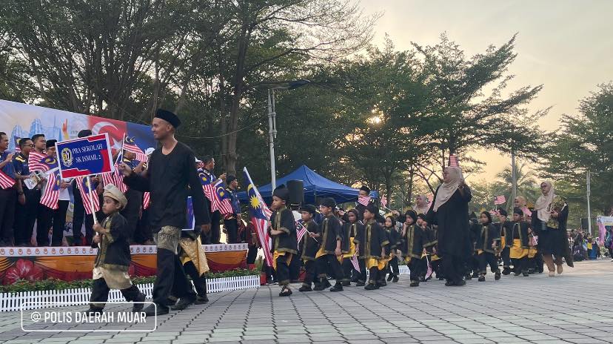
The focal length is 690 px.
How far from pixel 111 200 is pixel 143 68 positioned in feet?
47.5

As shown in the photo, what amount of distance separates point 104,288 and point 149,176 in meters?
1.45

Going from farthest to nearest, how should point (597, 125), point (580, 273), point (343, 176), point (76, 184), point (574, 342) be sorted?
point (597, 125) > point (343, 176) > point (580, 273) > point (76, 184) > point (574, 342)

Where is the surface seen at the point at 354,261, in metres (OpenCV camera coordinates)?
(1.16, 2.13, 16.50)

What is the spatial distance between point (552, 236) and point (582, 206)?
42628 mm

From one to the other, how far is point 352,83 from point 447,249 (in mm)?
15233

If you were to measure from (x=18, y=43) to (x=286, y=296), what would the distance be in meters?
14.6

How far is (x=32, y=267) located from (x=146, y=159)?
125 inches

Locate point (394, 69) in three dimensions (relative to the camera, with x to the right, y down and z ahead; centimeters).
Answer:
(511, -597, 4016)

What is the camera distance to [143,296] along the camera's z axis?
27.3ft

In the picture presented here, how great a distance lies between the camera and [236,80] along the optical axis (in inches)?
1084

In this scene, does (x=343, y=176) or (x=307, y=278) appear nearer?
(x=307, y=278)

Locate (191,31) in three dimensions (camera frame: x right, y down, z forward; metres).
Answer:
(-3.65, -4.45, 21.86)

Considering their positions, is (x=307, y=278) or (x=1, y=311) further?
(x=307, y=278)

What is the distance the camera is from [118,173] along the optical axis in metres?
12.8

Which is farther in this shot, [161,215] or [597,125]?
[597,125]

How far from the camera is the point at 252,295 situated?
40.4 ft

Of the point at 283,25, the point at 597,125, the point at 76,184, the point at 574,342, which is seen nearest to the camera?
the point at 574,342

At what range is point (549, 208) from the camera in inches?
657

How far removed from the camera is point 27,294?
1015 cm

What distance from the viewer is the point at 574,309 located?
314 inches

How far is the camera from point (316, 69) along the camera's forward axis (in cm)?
2852

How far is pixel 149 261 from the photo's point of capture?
12.8 metres
